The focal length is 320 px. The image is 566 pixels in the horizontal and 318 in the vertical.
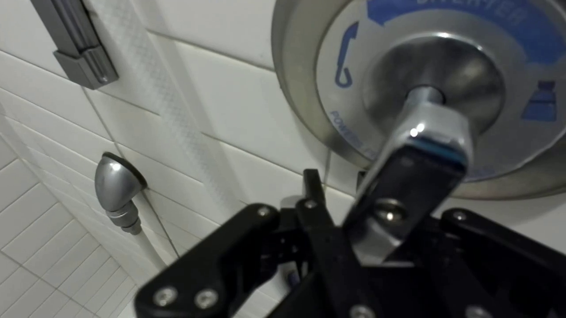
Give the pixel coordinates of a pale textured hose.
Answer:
(172, 106)

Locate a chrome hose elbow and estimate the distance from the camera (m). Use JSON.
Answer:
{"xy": [116, 183], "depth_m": 0.370}

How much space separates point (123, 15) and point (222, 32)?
4.5 cm

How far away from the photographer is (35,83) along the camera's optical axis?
336mm

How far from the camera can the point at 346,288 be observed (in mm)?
75

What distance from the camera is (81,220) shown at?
2.539ft

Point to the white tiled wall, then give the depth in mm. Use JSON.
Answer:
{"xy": [241, 88], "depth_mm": 185}

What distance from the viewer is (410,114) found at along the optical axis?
0.254 ft

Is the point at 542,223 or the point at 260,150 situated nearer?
the point at 542,223

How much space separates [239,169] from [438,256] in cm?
17.4

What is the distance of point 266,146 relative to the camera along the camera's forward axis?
0.687ft

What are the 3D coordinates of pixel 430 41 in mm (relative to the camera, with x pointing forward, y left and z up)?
(102, -46, 37)

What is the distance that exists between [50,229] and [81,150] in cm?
46.2

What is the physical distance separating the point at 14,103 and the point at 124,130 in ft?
0.740

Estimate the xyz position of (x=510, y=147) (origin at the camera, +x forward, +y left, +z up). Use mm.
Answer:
(114, -80, 4)

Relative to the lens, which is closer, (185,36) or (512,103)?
(512,103)

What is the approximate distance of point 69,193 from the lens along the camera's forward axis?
0.633 metres

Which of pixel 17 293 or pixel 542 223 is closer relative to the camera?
pixel 542 223

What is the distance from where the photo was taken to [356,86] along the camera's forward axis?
12.7 cm

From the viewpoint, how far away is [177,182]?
0.335 m
